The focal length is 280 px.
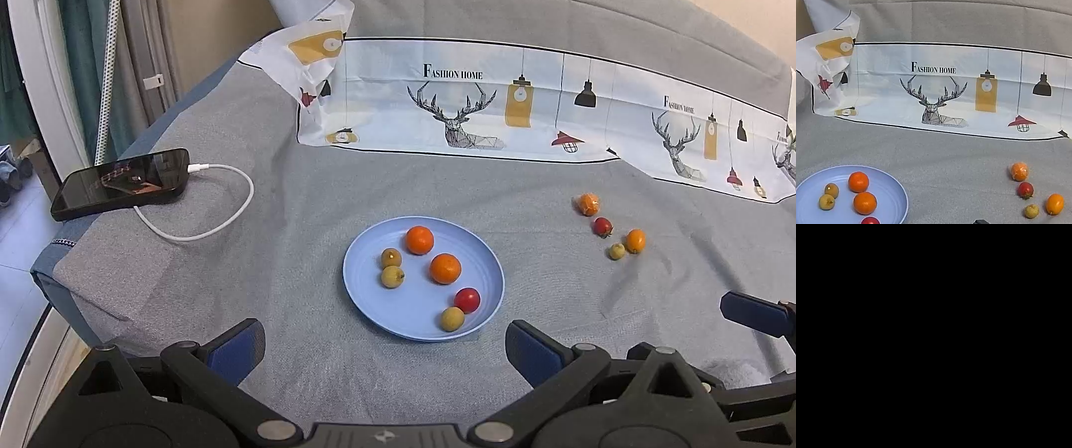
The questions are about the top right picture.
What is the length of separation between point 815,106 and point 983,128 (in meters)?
0.449

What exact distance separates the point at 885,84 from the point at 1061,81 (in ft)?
1.703

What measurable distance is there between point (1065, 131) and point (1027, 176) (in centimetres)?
28.9

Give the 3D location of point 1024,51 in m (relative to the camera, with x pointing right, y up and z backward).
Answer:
(0.259, 0.175, -0.761)

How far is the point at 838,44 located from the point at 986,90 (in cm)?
43.9

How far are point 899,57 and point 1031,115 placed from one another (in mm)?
412

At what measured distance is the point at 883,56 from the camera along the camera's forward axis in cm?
80.8

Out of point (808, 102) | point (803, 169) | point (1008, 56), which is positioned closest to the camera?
point (803, 169)

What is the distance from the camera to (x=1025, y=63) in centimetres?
76.9

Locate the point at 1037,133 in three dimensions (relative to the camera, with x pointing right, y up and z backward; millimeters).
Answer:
(273, -48, -708)

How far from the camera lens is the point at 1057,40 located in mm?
740

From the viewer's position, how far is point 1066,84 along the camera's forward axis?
2.489ft

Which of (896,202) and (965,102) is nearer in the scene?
(896,202)

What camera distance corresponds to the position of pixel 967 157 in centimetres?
61.3

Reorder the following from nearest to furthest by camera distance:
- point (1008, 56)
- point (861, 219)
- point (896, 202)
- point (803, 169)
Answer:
point (861, 219) < point (896, 202) < point (803, 169) < point (1008, 56)

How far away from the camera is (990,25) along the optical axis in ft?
2.494

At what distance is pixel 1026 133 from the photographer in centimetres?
71.1

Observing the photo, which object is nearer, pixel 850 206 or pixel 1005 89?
pixel 850 206

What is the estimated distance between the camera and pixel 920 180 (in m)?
0.533

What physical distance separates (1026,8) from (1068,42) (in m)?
0.153

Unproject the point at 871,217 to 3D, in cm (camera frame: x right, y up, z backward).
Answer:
(-9.2, -15.8, -39.5)

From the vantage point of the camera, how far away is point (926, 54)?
798 mm

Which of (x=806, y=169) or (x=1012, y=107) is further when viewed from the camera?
(x=1012, y=107)
